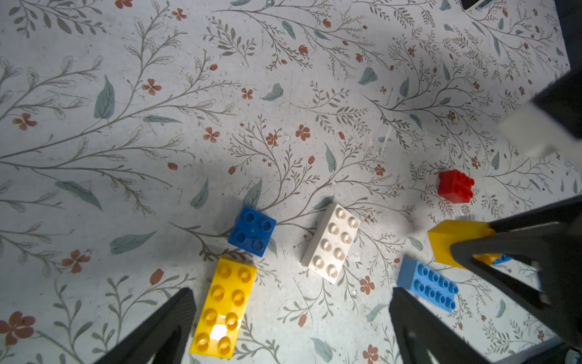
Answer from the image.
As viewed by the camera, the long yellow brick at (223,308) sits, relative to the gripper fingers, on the left.
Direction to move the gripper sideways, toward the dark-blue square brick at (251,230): left.
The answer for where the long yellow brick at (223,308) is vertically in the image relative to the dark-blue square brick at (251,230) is down.
